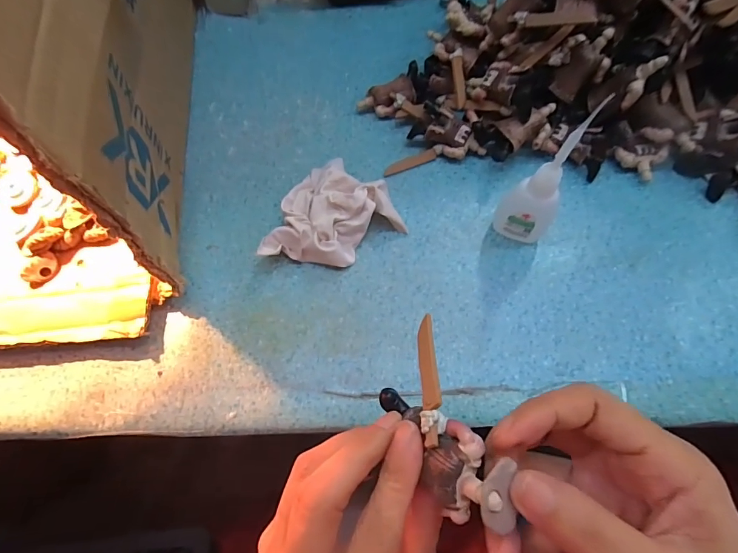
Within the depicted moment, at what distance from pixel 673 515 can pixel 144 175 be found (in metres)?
0.295

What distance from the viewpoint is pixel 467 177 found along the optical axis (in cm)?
31.8

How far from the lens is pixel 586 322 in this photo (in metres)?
0.270

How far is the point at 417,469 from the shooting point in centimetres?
15.5

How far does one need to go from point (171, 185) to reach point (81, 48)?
0.357 feet

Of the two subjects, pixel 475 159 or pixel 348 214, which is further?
pixel 475 159

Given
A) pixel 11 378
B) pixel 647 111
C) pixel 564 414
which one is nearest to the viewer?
pixel 564 414

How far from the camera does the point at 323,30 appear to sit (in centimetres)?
38.8

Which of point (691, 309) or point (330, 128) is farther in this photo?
point (330, 128)

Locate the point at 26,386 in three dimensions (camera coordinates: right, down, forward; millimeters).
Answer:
(-224, 72, 250)

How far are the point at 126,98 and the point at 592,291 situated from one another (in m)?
0.316

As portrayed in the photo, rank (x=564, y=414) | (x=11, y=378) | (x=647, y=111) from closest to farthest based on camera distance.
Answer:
(x=564, y=414) < (x=11, y=378) < (x=647, y=111)

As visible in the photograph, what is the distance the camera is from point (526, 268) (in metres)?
0.286

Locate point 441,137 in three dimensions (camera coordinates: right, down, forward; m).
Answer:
(0.055, -0.108, 0.312)

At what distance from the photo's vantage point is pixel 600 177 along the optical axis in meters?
0.317

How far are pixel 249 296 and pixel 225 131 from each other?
15.8cm

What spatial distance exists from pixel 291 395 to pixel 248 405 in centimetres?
2.8

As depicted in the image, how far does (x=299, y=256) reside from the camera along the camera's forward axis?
28.0 centimetres

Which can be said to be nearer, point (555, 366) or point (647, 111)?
point (555, 366)

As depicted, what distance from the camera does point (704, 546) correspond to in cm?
13.5

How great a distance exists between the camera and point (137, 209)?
0.723ft

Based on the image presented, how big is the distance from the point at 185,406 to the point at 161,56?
258 millimetres

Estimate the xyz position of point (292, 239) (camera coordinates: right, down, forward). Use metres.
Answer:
(-0.053, -0.025, 0.273)
